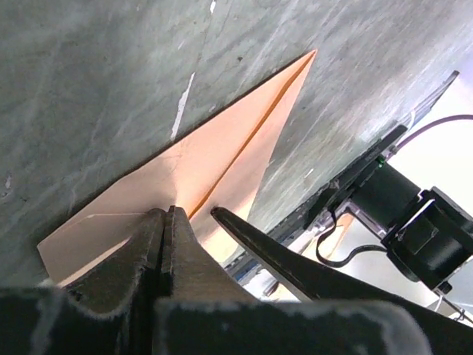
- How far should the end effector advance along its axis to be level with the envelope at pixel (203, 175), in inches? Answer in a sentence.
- The envelope at pixel (203, 175) lies ahead of the gripper tips, along the gripper axis, by 0.6 inches.
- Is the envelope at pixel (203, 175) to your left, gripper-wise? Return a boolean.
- false
